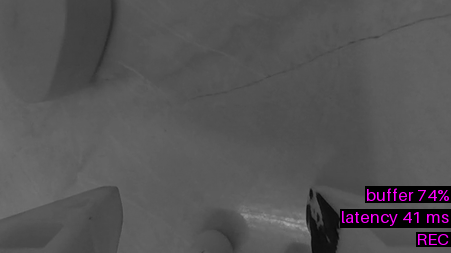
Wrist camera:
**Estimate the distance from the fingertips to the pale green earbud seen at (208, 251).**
I estimate 2.7 cm.

